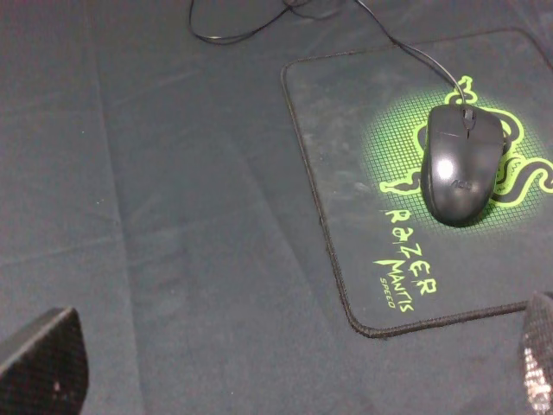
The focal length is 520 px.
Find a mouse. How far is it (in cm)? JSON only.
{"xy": [463, 144], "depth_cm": 39.3}
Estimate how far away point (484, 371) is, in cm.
34.1
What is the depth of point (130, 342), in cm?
35.5
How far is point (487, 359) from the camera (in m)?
0.34
